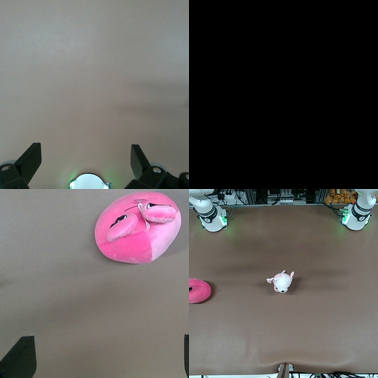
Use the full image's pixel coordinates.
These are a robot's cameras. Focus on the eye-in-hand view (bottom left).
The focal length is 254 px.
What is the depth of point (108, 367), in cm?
67.8
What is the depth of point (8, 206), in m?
0.62
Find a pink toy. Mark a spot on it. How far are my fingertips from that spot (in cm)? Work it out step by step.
Where the fingertips would meet: pixel (109, 339), depth ≈ 16.4 cm
Pink toy: pixel (138, 230), depth ≈ 46.1 cm
Ahead = object depth - fingertip depth = 46.1 - 16.4 = 29.7 cm
Right of the fingertips ≈ 3.2 cm
Down from the fingertips ≈ -9.1 cm
Total distance = √(ahead² + right² + down²) = √(29.7² + 3.2² + (-9.1)²) = 31.2 cm
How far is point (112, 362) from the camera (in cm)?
67.5
